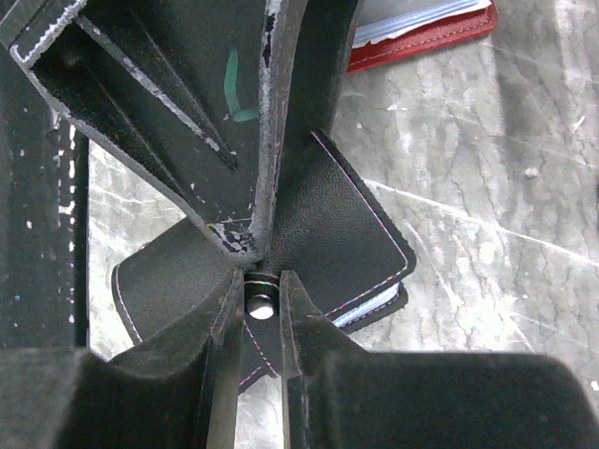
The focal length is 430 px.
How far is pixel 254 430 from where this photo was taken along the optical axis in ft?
0.717

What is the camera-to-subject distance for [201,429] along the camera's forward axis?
64 millimetres

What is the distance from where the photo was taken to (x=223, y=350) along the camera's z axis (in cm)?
8.6

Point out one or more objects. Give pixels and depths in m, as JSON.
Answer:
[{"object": "red-edged wallet", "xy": [431, 29], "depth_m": 0.198}, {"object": "small metal stud", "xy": [260, 307], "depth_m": 0.145}]

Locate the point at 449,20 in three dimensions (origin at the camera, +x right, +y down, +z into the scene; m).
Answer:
(0.068, -0.092, 0.197)

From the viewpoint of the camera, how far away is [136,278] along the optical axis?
168mm

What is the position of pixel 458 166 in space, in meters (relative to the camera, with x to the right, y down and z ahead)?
(0.073, -0.027, 0.203)

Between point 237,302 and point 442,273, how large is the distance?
0.403ft

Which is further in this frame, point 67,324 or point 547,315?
point 67,324

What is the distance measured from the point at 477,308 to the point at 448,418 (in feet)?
0.616

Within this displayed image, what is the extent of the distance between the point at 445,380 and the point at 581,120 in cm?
20.7

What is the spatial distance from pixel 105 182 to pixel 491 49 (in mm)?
205

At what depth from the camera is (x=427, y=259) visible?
0.206 metres

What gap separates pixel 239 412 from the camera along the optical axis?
22.0 centimetres

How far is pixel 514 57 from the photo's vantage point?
199 millimetres

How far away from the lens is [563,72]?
0.644 feet

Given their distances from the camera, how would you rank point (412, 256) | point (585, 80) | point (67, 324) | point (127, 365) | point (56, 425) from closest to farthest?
point (56, 425), point (127, 365), point (412, 256), point (585, 80), point (67, 324)

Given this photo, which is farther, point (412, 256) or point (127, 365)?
point (412, 256)
